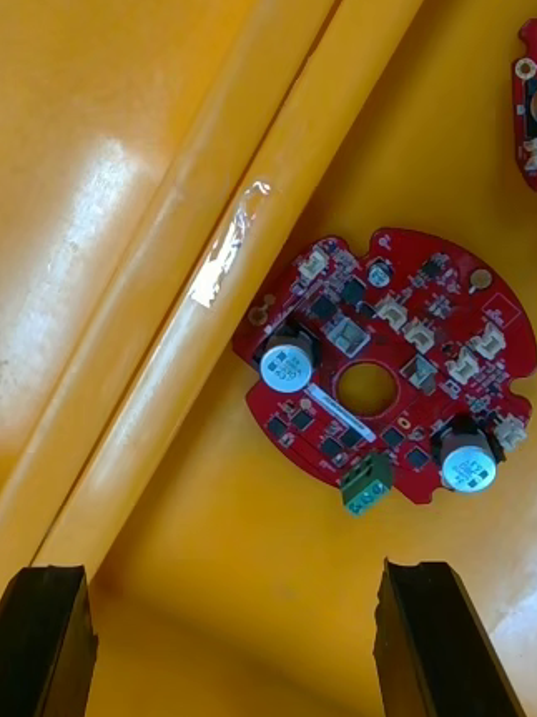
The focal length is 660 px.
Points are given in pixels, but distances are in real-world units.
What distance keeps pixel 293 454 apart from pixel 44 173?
4.92 inches

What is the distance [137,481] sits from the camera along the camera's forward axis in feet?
0.538

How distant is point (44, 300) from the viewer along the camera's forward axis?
21.5 centimetres

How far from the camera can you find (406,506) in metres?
0.236

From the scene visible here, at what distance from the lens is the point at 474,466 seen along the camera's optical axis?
8.00 inches

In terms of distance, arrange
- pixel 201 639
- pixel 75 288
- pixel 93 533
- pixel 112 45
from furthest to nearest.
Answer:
pixel 201 639, pixel 75 288, pixel 112 45, pixel 93 533

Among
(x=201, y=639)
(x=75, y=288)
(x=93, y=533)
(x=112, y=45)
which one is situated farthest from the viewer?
(x=201, y=639)

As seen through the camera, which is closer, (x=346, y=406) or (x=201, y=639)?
(x=346, y=406)

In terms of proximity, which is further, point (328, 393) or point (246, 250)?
point (328, 393)

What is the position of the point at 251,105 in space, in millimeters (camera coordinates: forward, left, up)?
(138, 4, 56)

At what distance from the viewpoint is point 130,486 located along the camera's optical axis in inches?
6.47

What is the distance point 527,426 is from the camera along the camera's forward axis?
0.745ft

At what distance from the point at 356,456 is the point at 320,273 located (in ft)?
0.213

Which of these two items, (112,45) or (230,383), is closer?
(112,45)

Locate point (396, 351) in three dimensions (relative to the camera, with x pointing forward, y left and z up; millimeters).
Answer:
(209, -40, 3)

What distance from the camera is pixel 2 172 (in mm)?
202

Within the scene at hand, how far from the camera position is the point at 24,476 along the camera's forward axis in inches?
6.44

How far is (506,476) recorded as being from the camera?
232 mm

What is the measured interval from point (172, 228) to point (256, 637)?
0.555 ft

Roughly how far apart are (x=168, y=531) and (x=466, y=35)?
193 mm

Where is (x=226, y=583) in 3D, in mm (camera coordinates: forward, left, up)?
(246, 15, -80)

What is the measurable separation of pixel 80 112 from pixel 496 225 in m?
0.137
